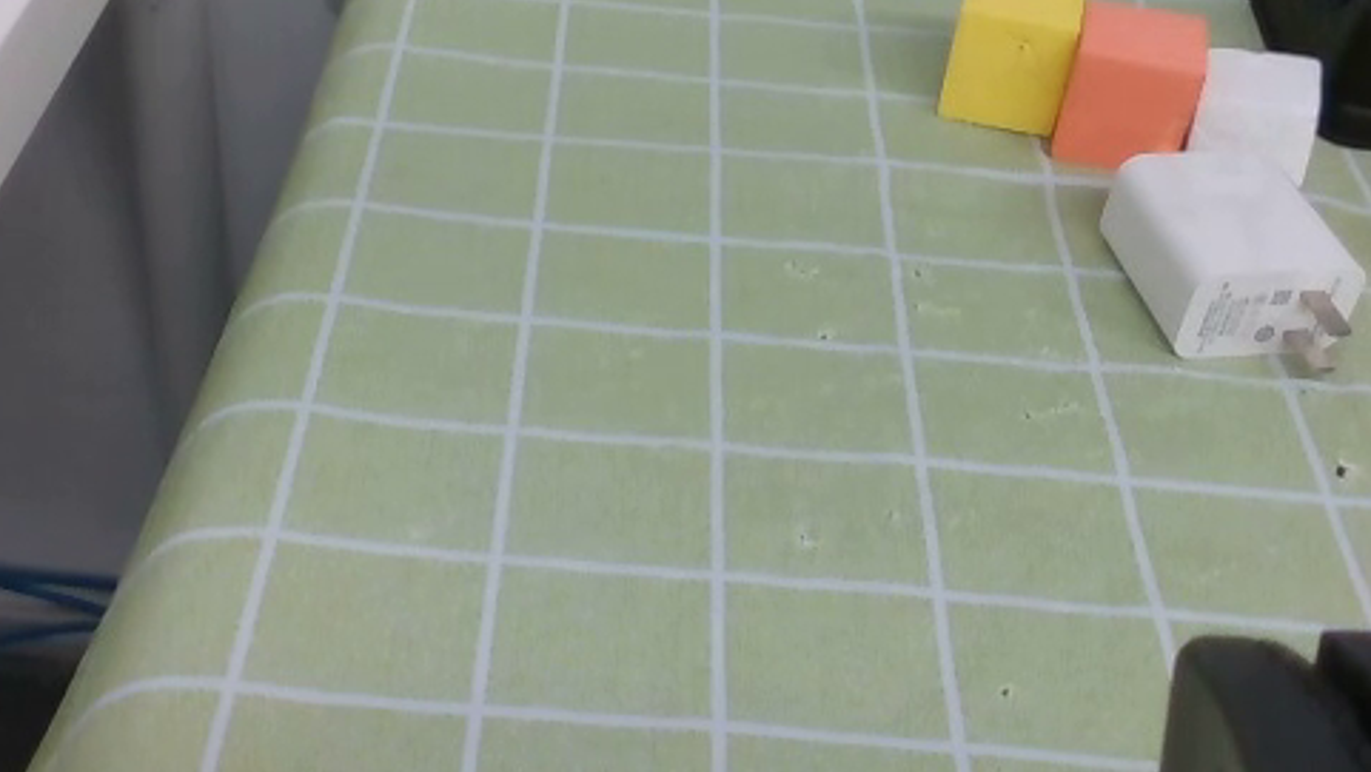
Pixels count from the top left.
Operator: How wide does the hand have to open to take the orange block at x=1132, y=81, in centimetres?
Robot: about 3.7 centimetres
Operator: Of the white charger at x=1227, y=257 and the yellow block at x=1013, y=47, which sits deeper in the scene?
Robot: the yellow block
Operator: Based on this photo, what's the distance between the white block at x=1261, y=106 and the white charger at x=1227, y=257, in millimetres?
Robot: about 81 millimetres
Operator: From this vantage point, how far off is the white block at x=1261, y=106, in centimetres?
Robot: about 49.6 centimetres
